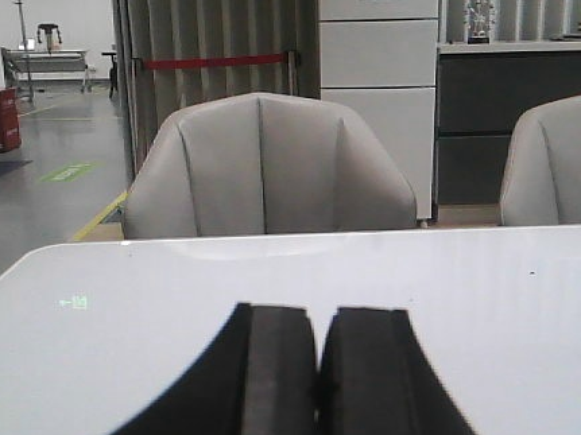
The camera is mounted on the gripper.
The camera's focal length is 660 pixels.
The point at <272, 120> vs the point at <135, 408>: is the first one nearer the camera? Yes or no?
No.
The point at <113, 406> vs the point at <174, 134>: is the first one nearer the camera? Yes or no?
Yes.
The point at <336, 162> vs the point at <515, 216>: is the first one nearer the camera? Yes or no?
No.
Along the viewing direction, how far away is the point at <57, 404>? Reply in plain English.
Relative to the camera, the point at <57, 404> sits at a depth of 524 millimeters.
